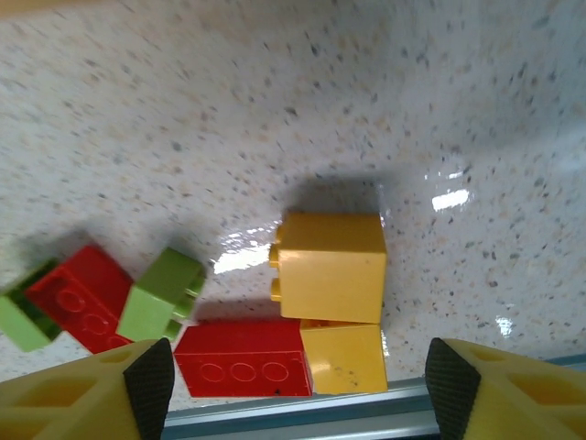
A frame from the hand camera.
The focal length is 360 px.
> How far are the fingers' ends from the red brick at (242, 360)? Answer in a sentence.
The Euclidean distance from the gripper fingertips to the red brick at (242, 360) is 85 millimetres.
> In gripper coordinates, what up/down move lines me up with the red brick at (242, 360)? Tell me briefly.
Move 60 millimetres down.
